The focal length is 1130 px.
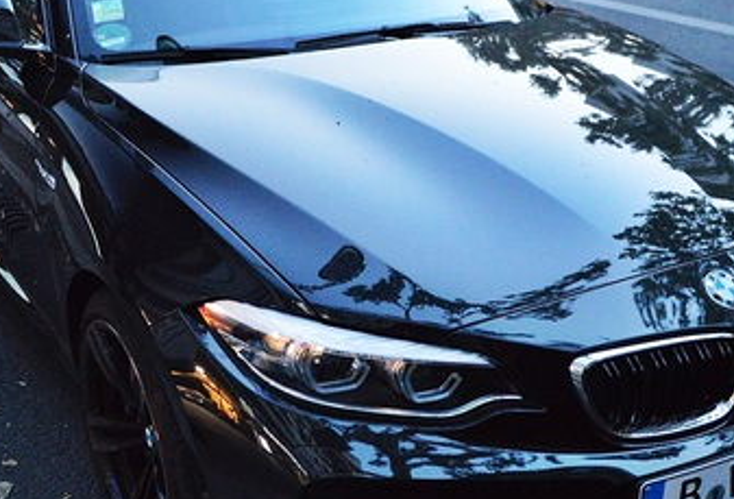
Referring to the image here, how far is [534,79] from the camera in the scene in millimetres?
3147

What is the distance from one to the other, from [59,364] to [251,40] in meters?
1.35

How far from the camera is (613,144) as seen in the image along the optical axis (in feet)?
8.99

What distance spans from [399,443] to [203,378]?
0.45 m

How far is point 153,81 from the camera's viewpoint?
121 inches

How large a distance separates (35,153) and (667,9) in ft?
27.0

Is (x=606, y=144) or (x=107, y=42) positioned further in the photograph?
(x=107, y=42)

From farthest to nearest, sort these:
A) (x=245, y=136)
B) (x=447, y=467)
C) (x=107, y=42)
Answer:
(x=107, y=42), (x=245, y=136), (x=447, y=467)

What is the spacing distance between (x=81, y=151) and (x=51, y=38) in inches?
22.5

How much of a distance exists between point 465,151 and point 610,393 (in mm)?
754

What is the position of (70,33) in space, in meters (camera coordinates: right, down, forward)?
(-0.85, -0.62, 3.24)

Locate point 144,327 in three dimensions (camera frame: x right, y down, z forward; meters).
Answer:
(-0.48, 0.17, 2.45)

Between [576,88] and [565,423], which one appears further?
[576,88]

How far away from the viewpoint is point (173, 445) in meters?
2.41

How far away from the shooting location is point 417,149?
2674mm

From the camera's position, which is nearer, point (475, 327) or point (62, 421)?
point (475, 327)

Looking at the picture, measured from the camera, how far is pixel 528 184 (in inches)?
99.0

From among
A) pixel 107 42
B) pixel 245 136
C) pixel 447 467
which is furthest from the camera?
pixel 107 42

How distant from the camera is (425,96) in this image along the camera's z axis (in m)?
2.98

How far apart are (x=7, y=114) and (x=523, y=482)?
206 cm

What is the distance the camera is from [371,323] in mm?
2143

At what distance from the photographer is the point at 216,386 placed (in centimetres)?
224

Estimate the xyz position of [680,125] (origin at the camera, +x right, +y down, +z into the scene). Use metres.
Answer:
(0.81, -0.32, 2.92)
